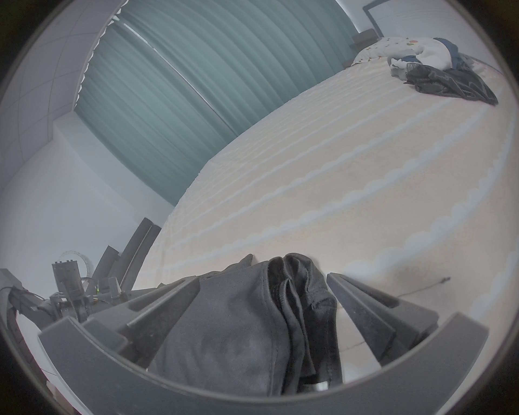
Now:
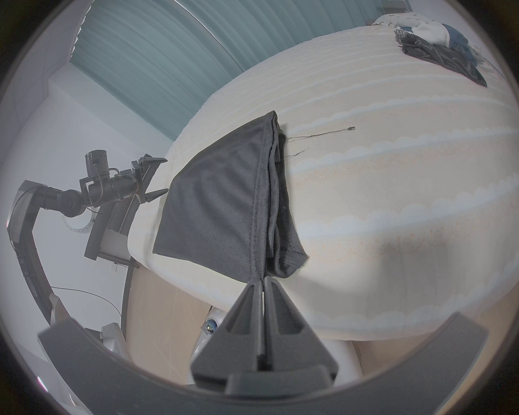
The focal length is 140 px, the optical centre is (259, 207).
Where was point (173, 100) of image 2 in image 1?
[171, 165]
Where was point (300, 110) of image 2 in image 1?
[342, 222]
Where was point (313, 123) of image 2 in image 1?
[380, 265]
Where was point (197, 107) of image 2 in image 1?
[195, 173]
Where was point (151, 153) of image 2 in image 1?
[150, 217]
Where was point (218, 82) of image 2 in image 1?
[213, 148]
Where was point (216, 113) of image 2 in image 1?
[211, 192]
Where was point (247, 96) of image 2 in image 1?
[245, 174]
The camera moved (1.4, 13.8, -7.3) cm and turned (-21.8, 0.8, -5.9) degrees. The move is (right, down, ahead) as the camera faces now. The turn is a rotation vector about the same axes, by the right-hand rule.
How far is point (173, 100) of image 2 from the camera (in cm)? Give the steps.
Match in image 1: (171, 165)
Lens distortion: too large to triangulate
Estimated depth ≈ 137.3 cm
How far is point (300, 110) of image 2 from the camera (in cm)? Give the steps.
Match in image 1: (342, 222)
Lens distortion: too large to triangulate
Estimated depth ≈ 20.2 cm
